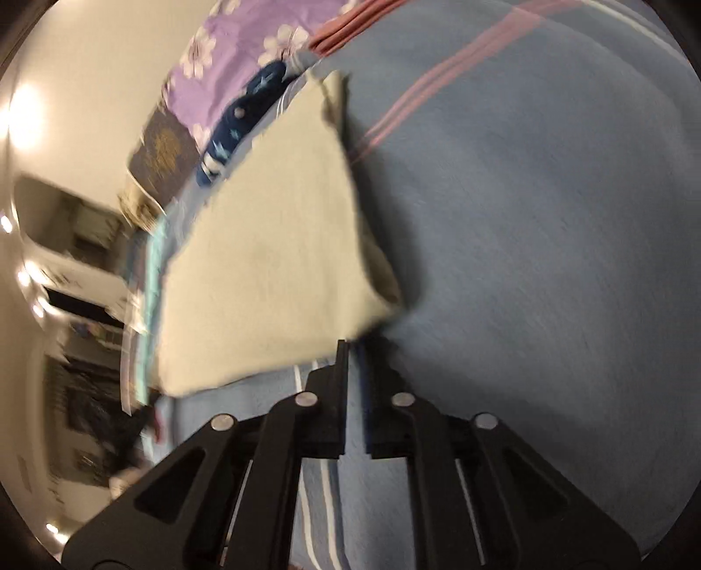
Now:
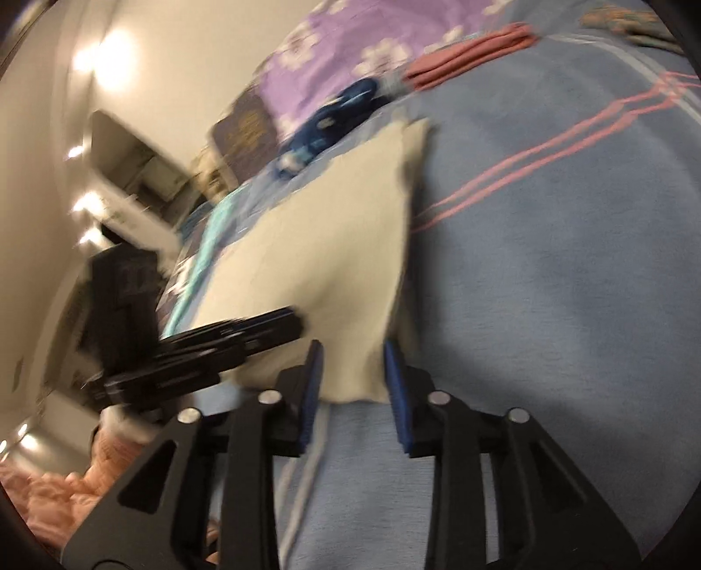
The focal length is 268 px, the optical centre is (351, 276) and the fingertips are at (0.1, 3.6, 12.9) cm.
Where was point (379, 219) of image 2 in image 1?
[313, 164]
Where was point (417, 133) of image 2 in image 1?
[333, 82]
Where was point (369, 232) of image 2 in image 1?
[306, 180]
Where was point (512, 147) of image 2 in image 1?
[426, 64]
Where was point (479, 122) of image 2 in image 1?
[389, 57]
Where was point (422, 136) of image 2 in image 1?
[338, 84]
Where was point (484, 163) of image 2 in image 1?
[403, 86]
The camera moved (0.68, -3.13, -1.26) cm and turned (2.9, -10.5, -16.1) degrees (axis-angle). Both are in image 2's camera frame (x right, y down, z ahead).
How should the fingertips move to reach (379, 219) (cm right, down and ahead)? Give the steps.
In image 1: (313, 164)
Lens distortion: too large to triangulate
Depth by eye ≈ 20.8 cm
Right of the camera = (x − centre x) × depth ÷ focal length = (379 − 351) × 20.8 ÷ 268 = 2.2 cm
Down from the camera = (y − centre y) × depth ÷ focal length = (219 − 276) × 20.8 ÷ 268 = -4.4 cm
Offset = (right, down, depth) − fingertips = (2.2, -4.4, 20.8) − (0.1, 3.6, 12.9) = (2.1, -8.0, 7.9) cm
Between the fingers? no
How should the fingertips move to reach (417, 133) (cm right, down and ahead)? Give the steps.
In image 1: (333, 82)
Lens distortion: too large to triangulate
Depth by eye ≈ 23.8 cm
Right of the camera ≈ 6.7 cm
Down from the camera ≈ -14.5 cm
Offset = (right, down, depth) − fingertips = (6.7, -14.5, 23.8) − (0.1, 3.6, 12.9) = (6.6, -18.1, 10.9) cm
Between the fingers? no
